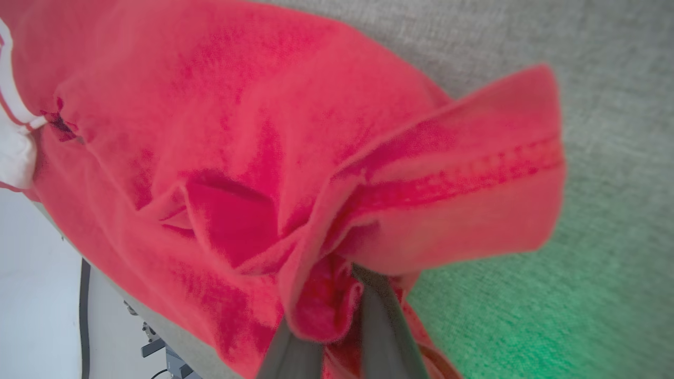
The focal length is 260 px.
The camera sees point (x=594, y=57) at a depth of 2.1 in.
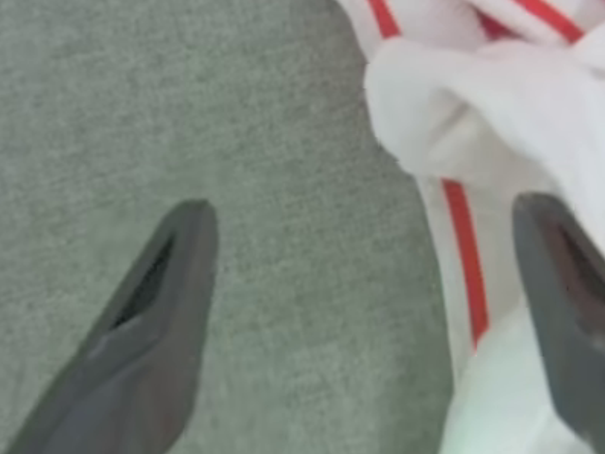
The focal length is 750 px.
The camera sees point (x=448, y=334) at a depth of 6.2 in.
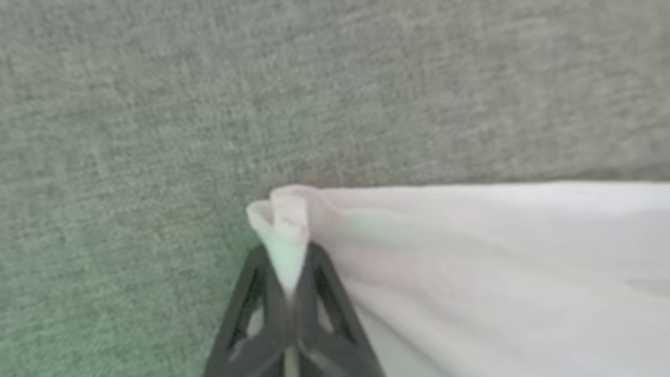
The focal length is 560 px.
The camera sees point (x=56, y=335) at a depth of 4.1 in.
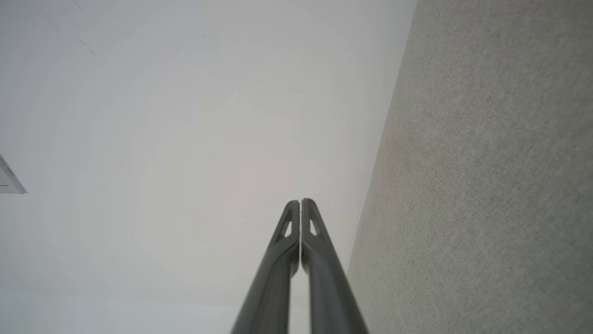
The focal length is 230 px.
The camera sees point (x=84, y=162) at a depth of 22.0 in.
